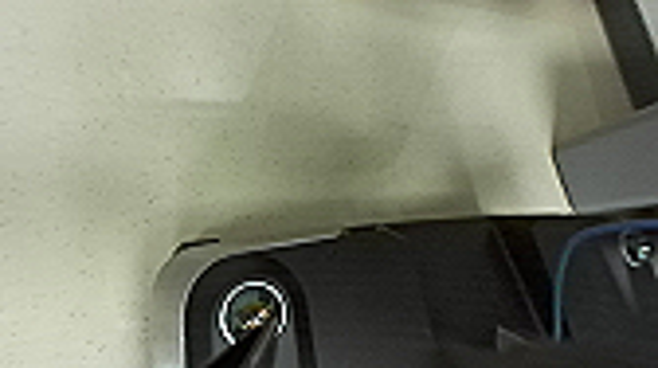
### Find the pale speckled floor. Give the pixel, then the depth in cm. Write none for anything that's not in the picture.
(197, 146), 59.9 cm

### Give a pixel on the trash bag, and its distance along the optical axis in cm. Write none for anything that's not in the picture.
none

